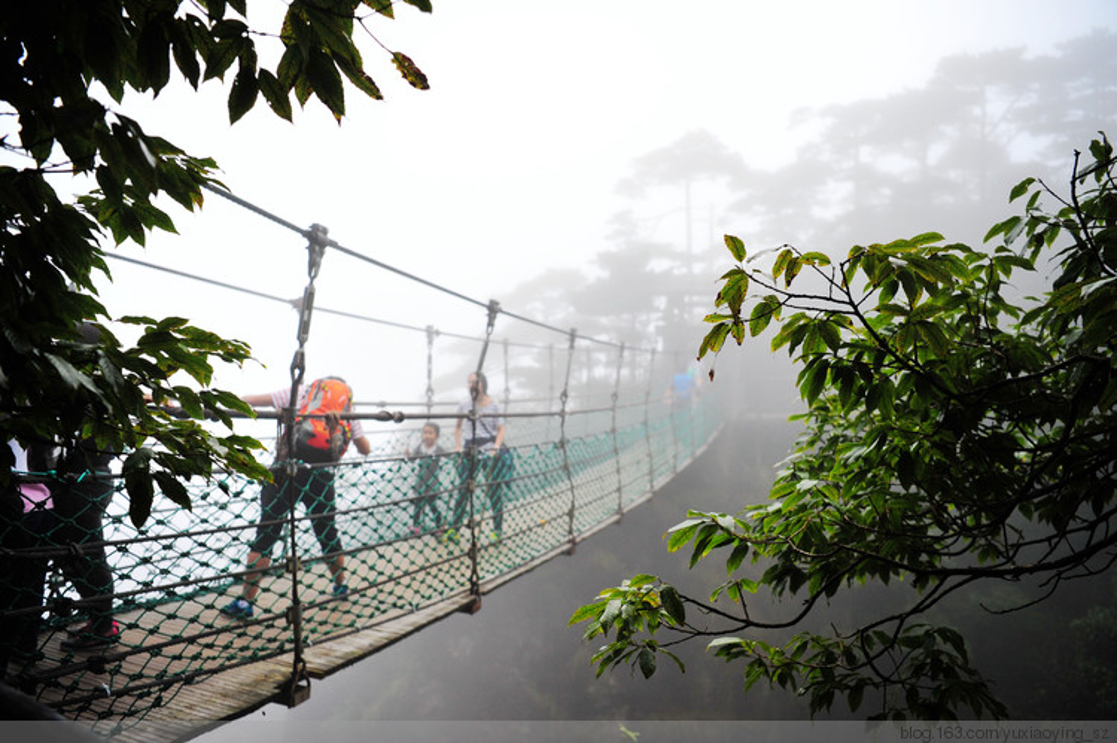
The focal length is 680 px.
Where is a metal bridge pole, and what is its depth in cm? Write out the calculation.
Pixel: (291, 466)
Endpoints: (291, 703), (313, 225)
Size in pixels = √((313 − 291)² + (703 − 225)²) = 479 px
Actual size ≈ 213.4 cm
Depth = focal length × actual size / size in pixels = 680 × 213.4 / 479 = 302.9 cm
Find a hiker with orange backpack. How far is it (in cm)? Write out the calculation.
Pixel: (307, 481)
Endpoints: (250, 615), (331, 377)
Size in pixels = √((331 − 250)² + (615 − 377)²) = 251 px
Actual size ≈ 143.6 cm
Depth = focal length × actual size / size in pixels = 680 × 143.6 / 251 = 389.0 cm
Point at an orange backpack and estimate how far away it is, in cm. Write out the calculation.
Pixel: (322, 426)
Endpoints: (314, 462), (332, 377)
Size in pixels = √((332 − 314)² + (462 − 377)²) = 87 px
Actual size ≈ 54.1 cm
Depth = focal length × actual size / size in pixels = 680 × 54.1 / 87 = 422.9 cm
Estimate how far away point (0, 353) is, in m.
1.432
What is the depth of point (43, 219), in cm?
153.9
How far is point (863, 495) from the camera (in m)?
2.384
